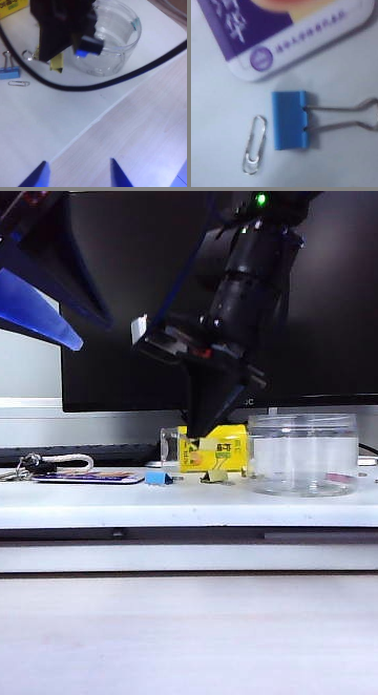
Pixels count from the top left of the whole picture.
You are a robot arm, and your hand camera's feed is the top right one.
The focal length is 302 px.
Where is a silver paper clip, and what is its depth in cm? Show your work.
Pixel: (253, 145)
Endpoints: (248, 174), (262, 116)
Apparent size = √((262 - 248)² + (174 - 116)²) = 60 px
Actual size ≈ 2.9 cm
Depth = focal length · actual size / apparent size = 302 · 2.9 / 60 = 14.6 cm
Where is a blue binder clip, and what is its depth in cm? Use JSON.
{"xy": [291, 120], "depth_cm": 13.2}
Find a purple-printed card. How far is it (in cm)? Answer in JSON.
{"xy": [287, 20], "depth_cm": 13.2}
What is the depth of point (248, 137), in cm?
14.4
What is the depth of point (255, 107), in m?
0.142
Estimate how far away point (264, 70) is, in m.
0.137
